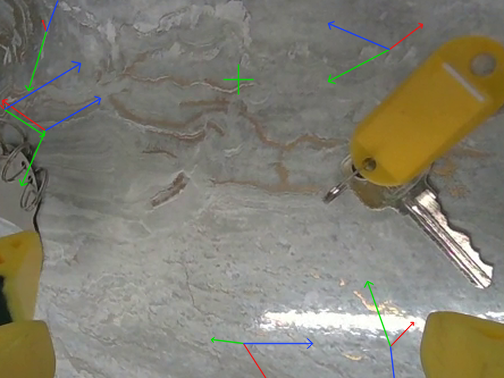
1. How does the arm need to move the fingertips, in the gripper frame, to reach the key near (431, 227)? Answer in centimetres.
5.7 centimetres right, 0.2 centimetres up and 3.9 centimetres forward, relative to the hand.
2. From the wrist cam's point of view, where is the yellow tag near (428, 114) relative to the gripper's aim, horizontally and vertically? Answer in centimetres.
The move is 5.2 centimetres right and 3.4 centimetres up.
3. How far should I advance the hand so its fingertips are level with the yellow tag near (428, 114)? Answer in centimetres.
About 4.5 centimetres.
